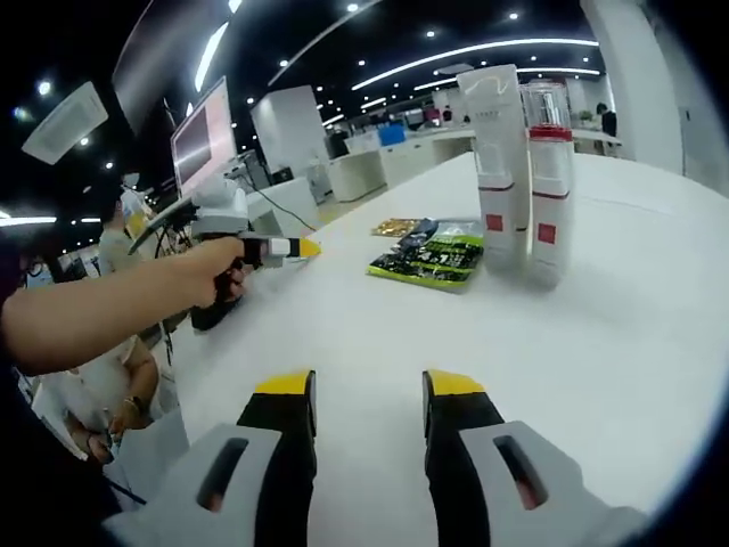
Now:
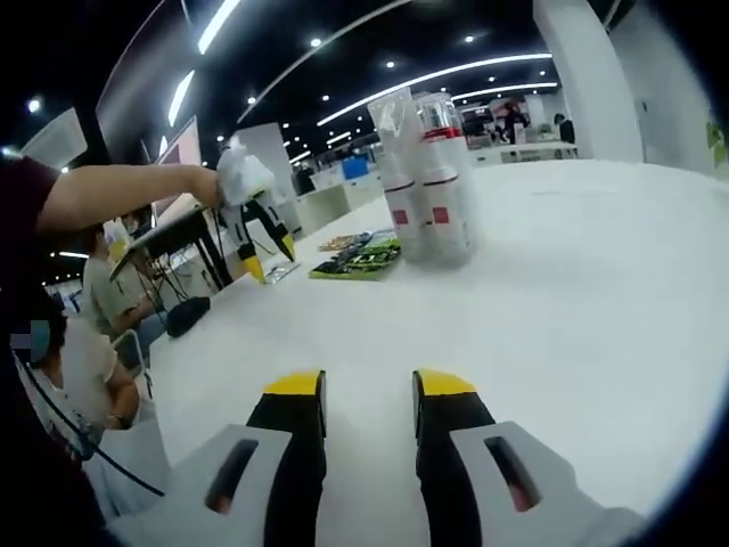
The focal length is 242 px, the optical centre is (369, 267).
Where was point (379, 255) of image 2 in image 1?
[453, 257]
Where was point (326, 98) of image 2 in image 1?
[362, 63]
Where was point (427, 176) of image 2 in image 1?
[541, 185]
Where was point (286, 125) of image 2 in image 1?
[319, 88]
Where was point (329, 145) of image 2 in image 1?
[364, 109]
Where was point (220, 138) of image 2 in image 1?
[250, 100]
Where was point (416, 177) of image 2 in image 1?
[518, 179]
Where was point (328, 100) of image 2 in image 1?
[364, 66]
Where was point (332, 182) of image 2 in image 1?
[367, 148]
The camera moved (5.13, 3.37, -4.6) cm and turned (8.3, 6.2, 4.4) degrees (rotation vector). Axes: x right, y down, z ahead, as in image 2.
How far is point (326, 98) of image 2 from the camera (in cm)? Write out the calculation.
Same point in image 1: (362, 63)
Lens distortion: too large to triangulate
Depth: about 399.8 cm
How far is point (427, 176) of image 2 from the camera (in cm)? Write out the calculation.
Same point in image 1: (541, 185)
Lens distortion: too large to triangulate
Depth: about 19.7 cm
